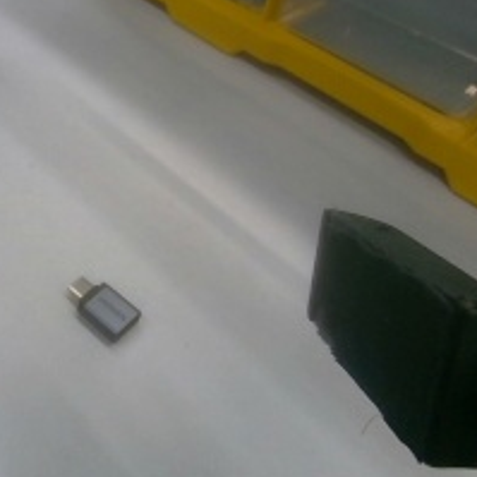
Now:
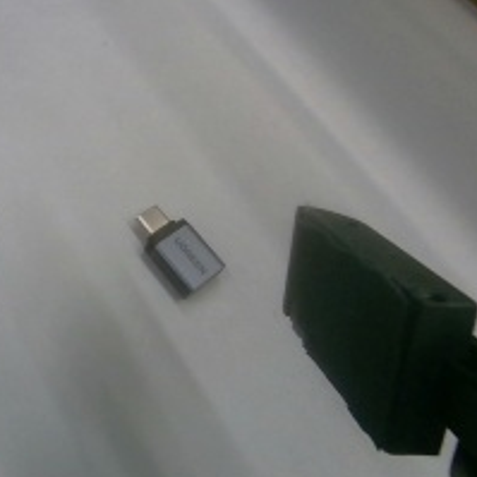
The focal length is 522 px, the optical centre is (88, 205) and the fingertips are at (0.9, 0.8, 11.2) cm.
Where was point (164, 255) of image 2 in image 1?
[92, 311]
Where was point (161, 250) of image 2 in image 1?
[89, 308]
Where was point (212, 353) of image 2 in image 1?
[140, 382]
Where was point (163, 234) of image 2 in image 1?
[89, 296]
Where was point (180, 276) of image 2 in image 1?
[106, 326]
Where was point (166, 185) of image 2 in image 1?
[89, 261]
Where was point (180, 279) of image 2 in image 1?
[107, 328]
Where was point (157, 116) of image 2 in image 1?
[76, 211]
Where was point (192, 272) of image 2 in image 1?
[115, 320]
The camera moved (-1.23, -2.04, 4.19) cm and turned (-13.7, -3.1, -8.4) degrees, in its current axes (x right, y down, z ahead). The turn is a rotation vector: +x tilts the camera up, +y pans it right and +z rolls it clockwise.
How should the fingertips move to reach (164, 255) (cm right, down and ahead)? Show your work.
Match in image 1: (92, 311)
Lens distortion: small
Corrected for the turn = (92, 311) rotated by (13.7, 3.1, 8.4) degrees = (114, 187)
Shift in y = 187 - 255 = -68 px
Pixels from centre = 187 - 205 = -18 px
Depth = (focal length * move down - pixels from centre * move ahead) / shift = (522 * (-2.04) - (-18) * 4.19) / (-68) = (-1064.88 - (-75.42)) / (-68) = -989.46 / (-68) = 14.6 cm
Right of the camera = (x - centre x) * depth / focal length = (164 - 88) * 14.6 / 522 = 2.1 cm
Down from the camera = (y - centre y) * depth / focal length = (255 - 205) * 14.6 / 522 = 1.4 cm
From the fingertips = (right, down, depth) - fingertips = (2.1, 1.4, 14.6) - (0.9, 0.8, 11.2) = (1.2, 0.6, 3.4) cm
Between the fingers? no
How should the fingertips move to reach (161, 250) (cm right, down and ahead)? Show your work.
Match in image 1: (89, 308)
Lens distortion: small
Corrected for the turn = (89, 308) rotated by (13.7, 3.1, 8.4) degrees = (111, 183)
Shift in y = 183 - 250 = -67 px
Pixels from centre = 183 - 205 = -22 px
Depth = (focal length * move down - pixels from centre * move ahead) / shift = (522 * (-2.04) - (-22) * 4.19) / (-67) = (-1064.88 - (-92.18)) / (-67) = -972.7 / (-67) = 14.5 cm
Right of the camera = (x - centre x) * depth / focal length = (161 - 88) * 14.5 / 522 = 2.0 cm
Down from the camera = (y - centre y) * depth / focal length = (250 - 205) * 14.5 / 522 = 1.2 cm
From the fingertips = (right, down, depth) - fingertips = (2.0, 1.2, 14.5) - (0.9, 0.8, 11.2) = (1.1, 0.4, 3.3) cm
Between the fingers? no
